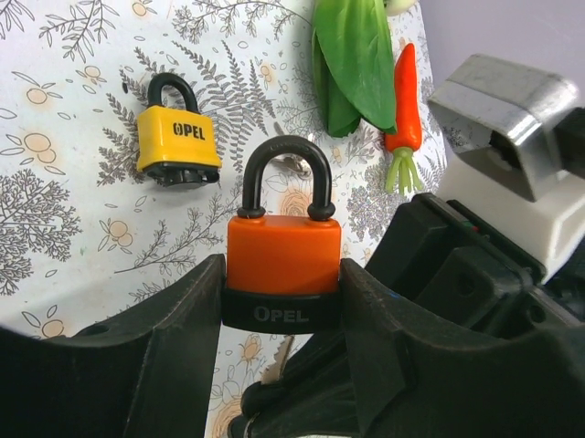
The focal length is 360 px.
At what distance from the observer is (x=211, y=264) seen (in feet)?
0.44

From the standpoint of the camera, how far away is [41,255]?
18.0 cm

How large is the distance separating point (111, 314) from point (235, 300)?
0.11 metres

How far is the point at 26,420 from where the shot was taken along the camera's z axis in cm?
4.2

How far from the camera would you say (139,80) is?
0.22 m

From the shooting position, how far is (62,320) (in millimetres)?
185

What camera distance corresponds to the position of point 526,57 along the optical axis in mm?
495

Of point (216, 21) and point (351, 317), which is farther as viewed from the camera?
point (216, 21)

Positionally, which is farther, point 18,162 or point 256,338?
point 256,338

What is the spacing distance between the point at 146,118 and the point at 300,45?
18.9cm

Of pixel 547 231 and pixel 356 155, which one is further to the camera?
pixel 356 155

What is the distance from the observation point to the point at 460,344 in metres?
0.06

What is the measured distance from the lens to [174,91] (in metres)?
0.24

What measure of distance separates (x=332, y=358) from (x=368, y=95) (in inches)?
9.13

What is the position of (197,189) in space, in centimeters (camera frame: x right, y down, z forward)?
(-6.0, -2.3, 24.7)

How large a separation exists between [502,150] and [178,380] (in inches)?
4.70

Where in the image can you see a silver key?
(278, 358)

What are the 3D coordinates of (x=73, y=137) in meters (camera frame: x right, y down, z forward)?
(-0.115, -0.046, 0.193)

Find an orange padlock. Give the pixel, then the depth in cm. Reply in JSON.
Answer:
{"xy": [282, 260], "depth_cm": 12.7}
